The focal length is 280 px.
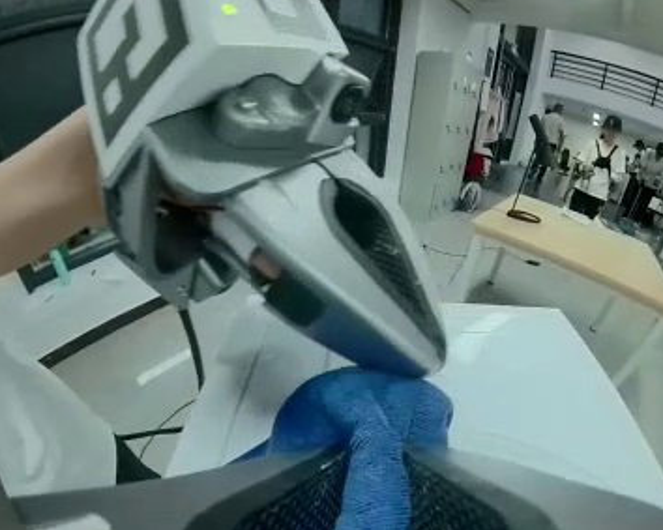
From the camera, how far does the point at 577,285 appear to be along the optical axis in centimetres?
193.4

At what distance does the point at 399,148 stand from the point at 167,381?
9.851ft

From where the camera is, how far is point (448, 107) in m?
2.475

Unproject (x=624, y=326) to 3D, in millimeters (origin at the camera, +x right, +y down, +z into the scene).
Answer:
(2282, 416, 1458)

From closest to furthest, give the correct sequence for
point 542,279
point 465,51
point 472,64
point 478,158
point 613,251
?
point 613,251
point 542,279
point 472,64
point 465,51
point 478,158

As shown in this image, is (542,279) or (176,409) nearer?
(176,409)

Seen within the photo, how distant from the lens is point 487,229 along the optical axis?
3.646 feet

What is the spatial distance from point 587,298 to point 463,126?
222.6 cm

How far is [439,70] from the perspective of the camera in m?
2.370

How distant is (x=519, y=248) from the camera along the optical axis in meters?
1.029

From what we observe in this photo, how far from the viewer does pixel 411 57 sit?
2.523 meters

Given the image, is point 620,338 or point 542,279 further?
point 542,279

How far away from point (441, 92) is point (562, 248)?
2.176 metres

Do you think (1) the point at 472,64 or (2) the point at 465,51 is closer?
(1) the point at 472,64

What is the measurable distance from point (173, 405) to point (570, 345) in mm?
1613

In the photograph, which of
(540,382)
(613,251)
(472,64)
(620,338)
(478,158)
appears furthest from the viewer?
(478,158)

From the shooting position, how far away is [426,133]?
2724mm

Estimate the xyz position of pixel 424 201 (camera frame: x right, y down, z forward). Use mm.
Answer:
(1008, -728, 3013)

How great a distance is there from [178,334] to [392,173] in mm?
2707

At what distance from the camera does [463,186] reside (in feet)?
11.656

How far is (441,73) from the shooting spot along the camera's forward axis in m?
2.371

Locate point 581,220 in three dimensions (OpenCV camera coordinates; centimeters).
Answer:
(147.2, -32.5, 129.8)

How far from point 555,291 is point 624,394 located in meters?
1.039
